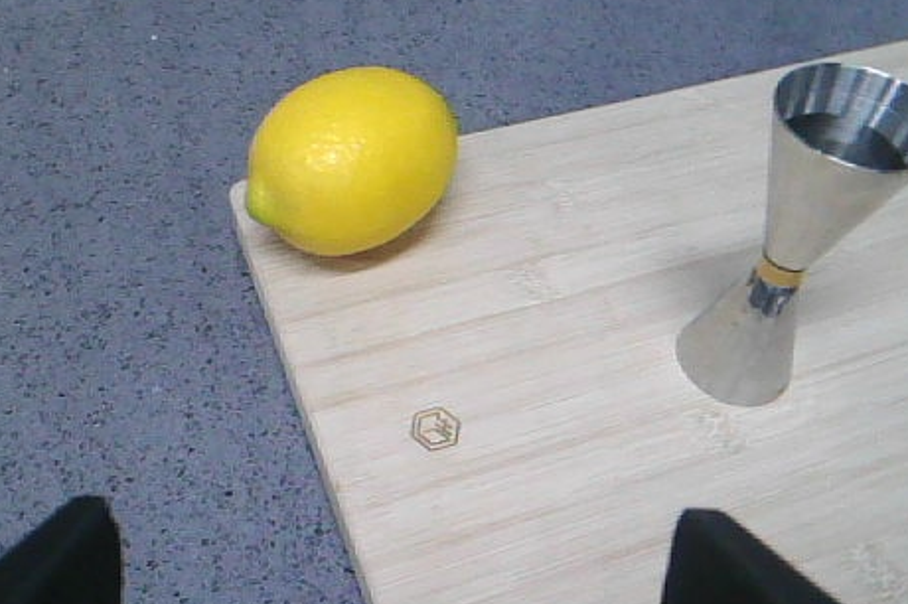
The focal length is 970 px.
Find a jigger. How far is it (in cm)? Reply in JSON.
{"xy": [857, 135], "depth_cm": 28.6}
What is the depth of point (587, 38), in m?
0.512
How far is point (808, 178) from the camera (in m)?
0.271
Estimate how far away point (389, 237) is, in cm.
36.2
